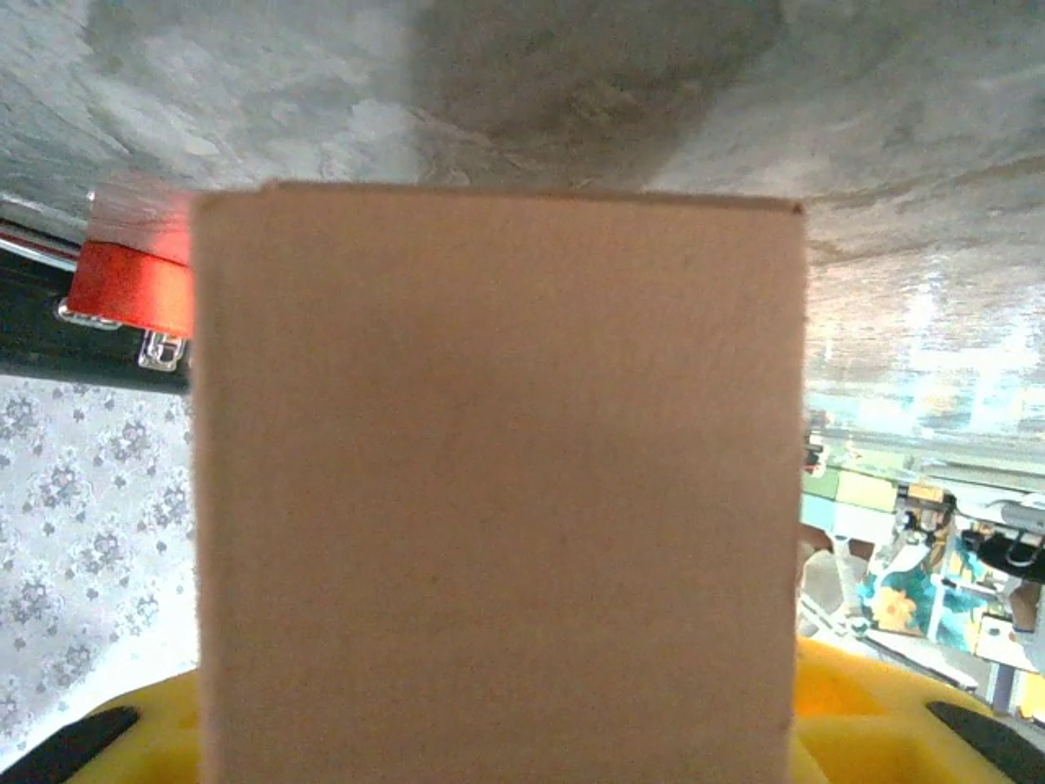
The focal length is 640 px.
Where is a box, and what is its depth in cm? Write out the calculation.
Location: (498, 556)
Endpoints: (198, 485), (799, 485)
Size in pixels = 799 − 198 = 601 px
Real size ≈ 4.5 cm
Distance = focal length × real size ÷ size in pixels = 640 × 4.5 ÷ 601 = 4.8 cm
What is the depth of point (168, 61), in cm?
7.3
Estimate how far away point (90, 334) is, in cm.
33.3
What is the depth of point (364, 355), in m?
0.05
